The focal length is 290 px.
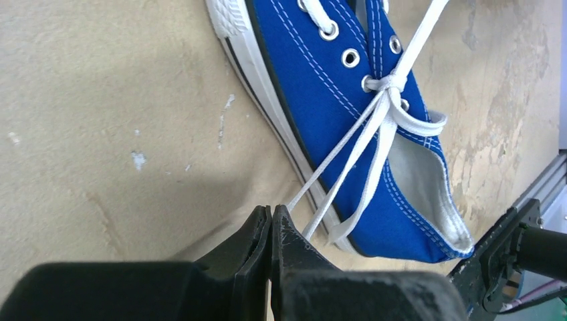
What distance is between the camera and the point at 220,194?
156 millimetres

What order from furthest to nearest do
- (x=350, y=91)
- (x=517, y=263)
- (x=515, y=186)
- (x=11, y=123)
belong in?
1. (x=515, y=186)
2. (x=517, y=263)
3. (x=350, y=91)
4. (x=11, y=123)

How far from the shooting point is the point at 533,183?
1.601 feet

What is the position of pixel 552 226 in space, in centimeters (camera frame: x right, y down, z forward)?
(50.7, 12.1, 54.5)

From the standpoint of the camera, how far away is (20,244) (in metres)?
0.11

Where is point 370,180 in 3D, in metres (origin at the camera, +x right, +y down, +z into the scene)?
(0.043, 0.009, 0.151)

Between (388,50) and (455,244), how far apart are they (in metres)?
0.12

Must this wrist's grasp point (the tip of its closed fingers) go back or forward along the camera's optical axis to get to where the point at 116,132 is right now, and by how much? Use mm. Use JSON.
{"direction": "back", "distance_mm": 23}

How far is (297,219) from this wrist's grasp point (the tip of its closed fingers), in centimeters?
4.4

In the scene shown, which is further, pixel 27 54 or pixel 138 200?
pixel 138 200

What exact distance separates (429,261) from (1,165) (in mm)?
213

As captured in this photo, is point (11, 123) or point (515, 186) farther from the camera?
point (515, 186)

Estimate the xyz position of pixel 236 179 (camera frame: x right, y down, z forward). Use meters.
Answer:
(-0.029, 0.009, 0.160)

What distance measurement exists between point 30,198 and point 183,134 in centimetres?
6.4

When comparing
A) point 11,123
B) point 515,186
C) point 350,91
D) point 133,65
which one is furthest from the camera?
point 515,186

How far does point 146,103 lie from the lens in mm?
131

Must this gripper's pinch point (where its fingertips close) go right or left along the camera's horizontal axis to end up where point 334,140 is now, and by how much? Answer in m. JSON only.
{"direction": "right", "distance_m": 0.033}

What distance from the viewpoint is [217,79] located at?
5.88 inches

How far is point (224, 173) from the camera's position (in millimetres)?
156

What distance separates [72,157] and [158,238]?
5.2 cm

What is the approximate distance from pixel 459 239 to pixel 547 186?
511 mm

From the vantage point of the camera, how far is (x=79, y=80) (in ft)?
0.38

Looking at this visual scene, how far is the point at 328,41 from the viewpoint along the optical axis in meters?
0.14

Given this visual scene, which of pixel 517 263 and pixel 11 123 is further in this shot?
pixel 517 263

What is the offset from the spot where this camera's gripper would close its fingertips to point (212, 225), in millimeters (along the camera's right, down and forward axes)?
(-33, 9, 6)

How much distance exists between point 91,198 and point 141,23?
8.0cm

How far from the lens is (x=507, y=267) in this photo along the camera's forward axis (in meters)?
0.39
